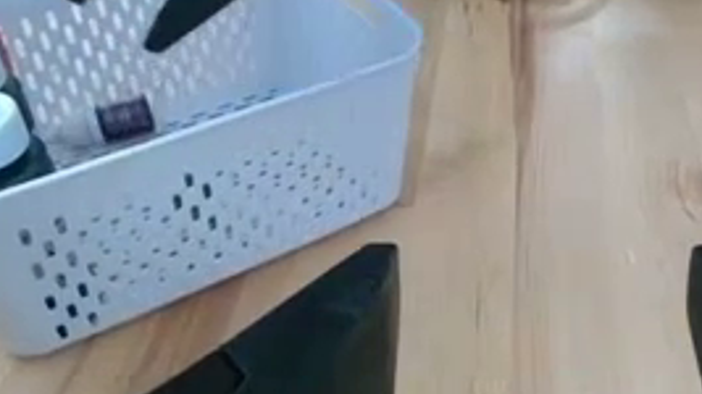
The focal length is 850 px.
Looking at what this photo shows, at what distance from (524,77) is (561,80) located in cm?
2.1

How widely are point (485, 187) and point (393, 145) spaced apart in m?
0.061

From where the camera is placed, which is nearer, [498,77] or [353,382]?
[353,382]

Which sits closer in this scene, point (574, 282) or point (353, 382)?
point (353, 382)

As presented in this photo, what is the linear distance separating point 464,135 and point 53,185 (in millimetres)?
211

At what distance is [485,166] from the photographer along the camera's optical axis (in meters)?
0.409

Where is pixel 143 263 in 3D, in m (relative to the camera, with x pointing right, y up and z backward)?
(-0.075, -0.024, -0.329)

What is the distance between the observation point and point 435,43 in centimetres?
49.8

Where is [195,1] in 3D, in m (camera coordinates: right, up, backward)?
(-0.055, 0.071, -0.316)

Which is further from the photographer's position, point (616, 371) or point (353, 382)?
point (616, 371)

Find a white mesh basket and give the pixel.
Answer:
[151,174]

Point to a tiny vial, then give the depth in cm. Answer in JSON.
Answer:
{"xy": [124, 114], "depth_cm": 42.5}

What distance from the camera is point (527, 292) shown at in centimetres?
34.8

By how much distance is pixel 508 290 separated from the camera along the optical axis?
1.147 feet

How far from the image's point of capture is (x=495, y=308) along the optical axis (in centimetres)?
34.3

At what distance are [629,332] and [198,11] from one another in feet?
0.673

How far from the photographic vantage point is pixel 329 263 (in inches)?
14.45

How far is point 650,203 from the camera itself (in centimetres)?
38.3

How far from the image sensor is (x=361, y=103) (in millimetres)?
331
